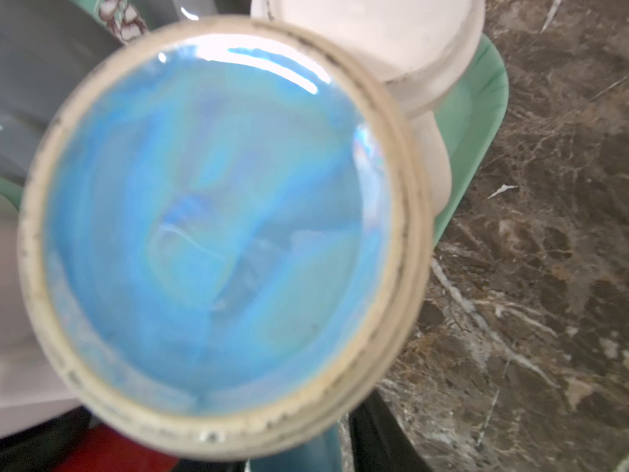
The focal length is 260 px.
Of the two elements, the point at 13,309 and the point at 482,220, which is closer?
the point at 13,309

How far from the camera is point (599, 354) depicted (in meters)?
0.16

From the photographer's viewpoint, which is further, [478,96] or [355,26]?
[478,96]

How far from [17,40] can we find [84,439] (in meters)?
0.15

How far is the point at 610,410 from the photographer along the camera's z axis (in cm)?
15.3

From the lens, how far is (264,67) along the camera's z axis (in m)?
0.05

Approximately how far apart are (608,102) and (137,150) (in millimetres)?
256

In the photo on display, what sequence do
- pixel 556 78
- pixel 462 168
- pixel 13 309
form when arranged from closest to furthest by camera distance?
pixel 13 309 < pixel 462 168 < pixel 556 78

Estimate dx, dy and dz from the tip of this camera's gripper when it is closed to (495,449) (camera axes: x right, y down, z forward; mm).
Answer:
(104, 59, 56)

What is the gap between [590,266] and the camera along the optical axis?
0.16 metres

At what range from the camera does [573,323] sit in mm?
159

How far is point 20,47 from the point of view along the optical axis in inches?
2.87

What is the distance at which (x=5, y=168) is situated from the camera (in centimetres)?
8.8

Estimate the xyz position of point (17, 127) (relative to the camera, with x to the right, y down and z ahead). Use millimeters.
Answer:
(-94, -32, 78)

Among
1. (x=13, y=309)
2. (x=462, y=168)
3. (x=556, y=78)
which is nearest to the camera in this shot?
(x=13, y=309)

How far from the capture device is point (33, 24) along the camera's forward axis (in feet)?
0.25

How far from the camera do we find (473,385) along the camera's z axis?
0.16m

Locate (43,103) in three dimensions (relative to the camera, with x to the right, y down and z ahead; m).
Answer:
(-0.089, -0.040, 0.081)

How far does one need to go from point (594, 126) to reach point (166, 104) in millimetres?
237

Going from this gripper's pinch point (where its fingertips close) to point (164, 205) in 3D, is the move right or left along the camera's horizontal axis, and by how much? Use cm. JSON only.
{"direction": "left", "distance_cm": 2.5}

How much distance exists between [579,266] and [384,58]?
0.544ft

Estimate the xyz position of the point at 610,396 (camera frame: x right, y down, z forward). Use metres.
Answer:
(0.160, 0.081, 0.154)

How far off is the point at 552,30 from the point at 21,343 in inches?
12.01

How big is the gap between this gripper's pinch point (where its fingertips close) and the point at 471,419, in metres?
0.12

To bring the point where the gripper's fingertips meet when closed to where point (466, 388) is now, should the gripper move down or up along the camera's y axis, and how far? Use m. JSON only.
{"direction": "down", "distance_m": 0.031}

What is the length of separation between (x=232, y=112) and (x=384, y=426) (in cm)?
7.8

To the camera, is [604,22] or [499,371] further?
[604,22]
